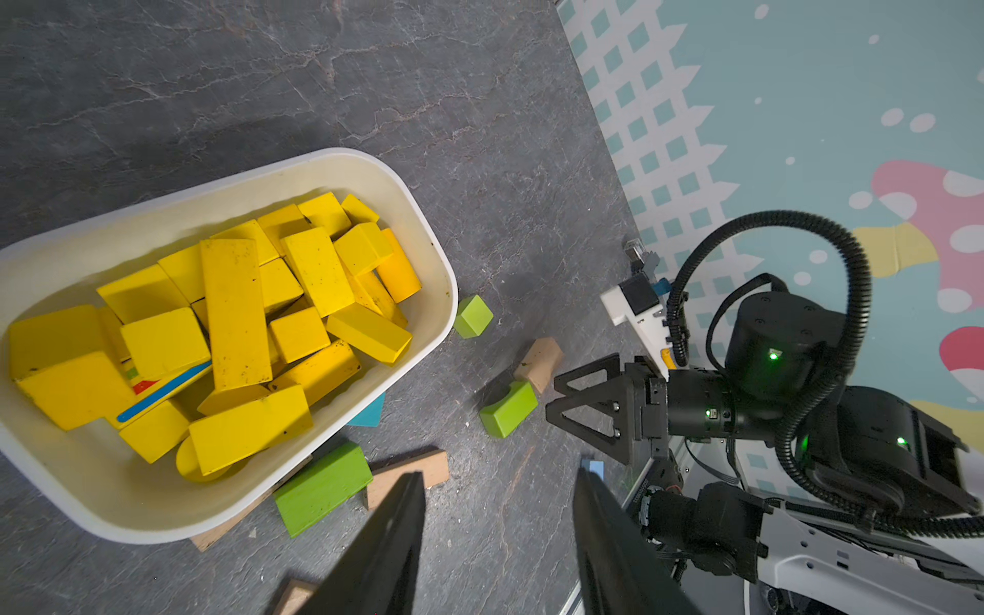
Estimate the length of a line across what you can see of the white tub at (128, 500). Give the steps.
Physical size ≈ 16.9 cm
Edge pixels: (174, 193), (266, 489)
Size in pixels = √((266 - 174)² + (489 - 193)²) = 310 px
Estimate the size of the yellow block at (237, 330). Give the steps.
Physical size ≈ 9.1 cm
Edge pixels: (229, 239), (243, 386)
Size in pixels = √((243 - 229)² + (386 - 239)²) = 148 px
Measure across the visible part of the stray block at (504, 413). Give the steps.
Physical size ≈ 6.4 cm
Edge pixels: (486, 429), (533, 390)
Size in pixels = √((533 - 486)² + (429 - 390)²) = 61 px
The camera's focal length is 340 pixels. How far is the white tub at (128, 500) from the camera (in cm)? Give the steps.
Distance = focal length · physical size / size in pixels = 340 · 16.9 / 310 = 18.5 cm
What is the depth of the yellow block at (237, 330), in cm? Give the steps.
Distance = focal length · physical size / size in pixels = 340 · 9.1 / 148 = 20.9 cm
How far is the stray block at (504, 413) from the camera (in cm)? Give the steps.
Distance = focal length · physical size / size in pixels = 340 · 6.4 / 61 = 35.7 cm
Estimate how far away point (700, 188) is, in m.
0.584
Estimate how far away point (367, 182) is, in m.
0.288
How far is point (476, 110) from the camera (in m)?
0.440
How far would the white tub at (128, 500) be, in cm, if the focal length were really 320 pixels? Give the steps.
Distance = focal length · physical size / size in pixels = 320 · 16.9 / 310 = 17.4 cm
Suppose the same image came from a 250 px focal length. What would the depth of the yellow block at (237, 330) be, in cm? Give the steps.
Distance = focal length · physical size / size in pixels = 250 · 9.1 / 148 = 15.4 cm
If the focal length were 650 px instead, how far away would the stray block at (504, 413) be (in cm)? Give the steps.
Distance = focal length · physical size / size in pixels = 650 · 6.4 / 61 = 68.2 cm
